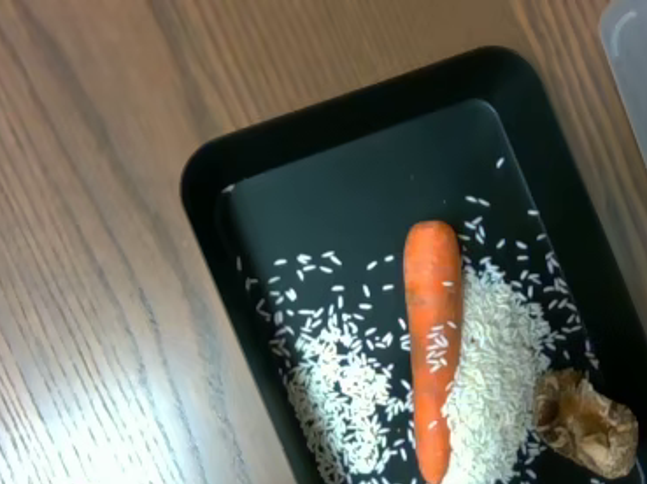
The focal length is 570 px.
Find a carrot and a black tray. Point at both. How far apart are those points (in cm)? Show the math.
Carrot: at (428, 334), depth ≈ 28.7 cm
Black tray: at (211, 185), depth ≈ 28.9 cm
Difference in the image plane ≈ 13.4 cm
Depth difference = 28.9 - 28.7 = 0.2 cm
Distance = √(difference in the image plane² + depth difference²) = √(13.4² + 0.2²) = 13.4 cm
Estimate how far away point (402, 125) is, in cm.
31.3
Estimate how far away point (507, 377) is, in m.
0.305
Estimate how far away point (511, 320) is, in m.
0.312
